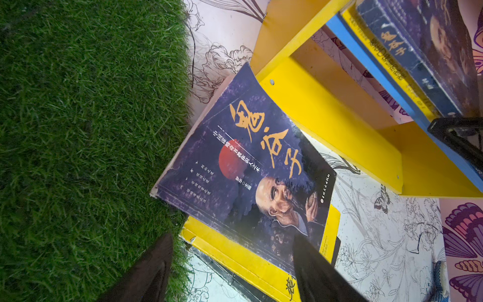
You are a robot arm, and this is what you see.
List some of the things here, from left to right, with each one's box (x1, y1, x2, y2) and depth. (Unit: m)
green artificial grass mat: [0, 0, 189, 301]; 0.151 m
dark purple book: [151, 63, 336, 275]; 0.182 m
yellow book: [181, 205, 340, 302]; 0.195 m
yellow and blue shelf: [182, 0, 483, 301]; 0.343 m
yellow book: [341, 4, 441, 122]; 0.170 m

